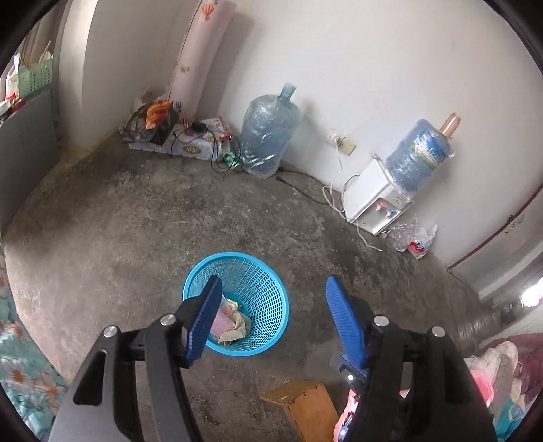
For this image, is the camera closer to the bare grey concrete floor @ (118, 221) or not, when compared with the inverted blue bottle @ (416, 157)? Answer in JSON.
Answer: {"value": true}
The point at (160, 71) vs the tall pink rolled mat @ (201, 58): is the first one farther from the camera? Answer in JSON.
Answer: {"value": true}
From this vantage point, how far off is the point at (207, 137) (cm)? Answer in JSON.
Answer: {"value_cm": 93.1}
From this vantage point, how far off is the point at (191, 207) (cm)? Answer in JSON.
Answer: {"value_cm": 79.4}
